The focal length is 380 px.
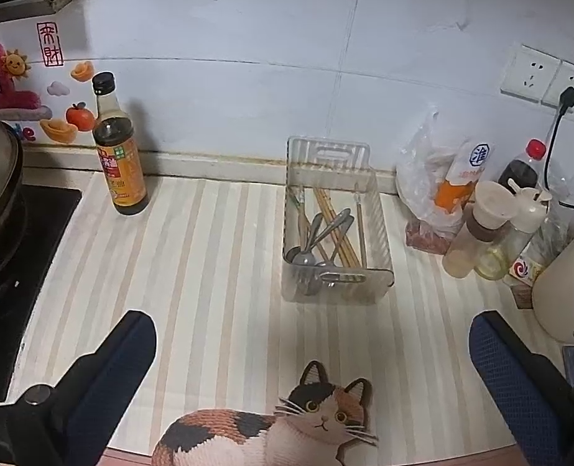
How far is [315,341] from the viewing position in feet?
1.668

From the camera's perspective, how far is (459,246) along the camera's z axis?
55.2 centimetres

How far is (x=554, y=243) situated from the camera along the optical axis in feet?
1.927

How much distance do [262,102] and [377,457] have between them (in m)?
0.529

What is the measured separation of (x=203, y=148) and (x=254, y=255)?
21.2 cm

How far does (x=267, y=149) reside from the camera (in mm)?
640

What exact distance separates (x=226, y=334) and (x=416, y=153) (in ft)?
1.283

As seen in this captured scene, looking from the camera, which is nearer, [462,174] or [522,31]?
[522,31]

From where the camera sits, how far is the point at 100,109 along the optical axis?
18.36 inches

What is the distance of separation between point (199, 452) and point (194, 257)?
28.9cm

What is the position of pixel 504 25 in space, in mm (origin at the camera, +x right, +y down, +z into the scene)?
(310, -295, 423)

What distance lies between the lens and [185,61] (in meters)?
0.507

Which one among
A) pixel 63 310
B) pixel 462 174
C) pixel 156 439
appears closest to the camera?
pixel 156 439

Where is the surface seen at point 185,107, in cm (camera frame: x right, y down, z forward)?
(-16.6, -19.9, 57.4)

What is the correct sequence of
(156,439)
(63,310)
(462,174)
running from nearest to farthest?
(156,439) < (63,310) < (462,174)

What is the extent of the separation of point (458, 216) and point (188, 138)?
0.478 meters

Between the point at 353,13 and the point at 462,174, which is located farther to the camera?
the point at 462,174

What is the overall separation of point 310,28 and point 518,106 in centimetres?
37.0

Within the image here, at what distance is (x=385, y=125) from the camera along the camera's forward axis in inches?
23.12

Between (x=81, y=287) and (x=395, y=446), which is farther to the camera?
(x=81, y=287)

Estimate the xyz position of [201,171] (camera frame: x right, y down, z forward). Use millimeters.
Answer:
(-153, -108, 666)

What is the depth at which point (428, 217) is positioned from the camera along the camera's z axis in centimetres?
55.9

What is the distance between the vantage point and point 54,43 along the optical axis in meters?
0.467
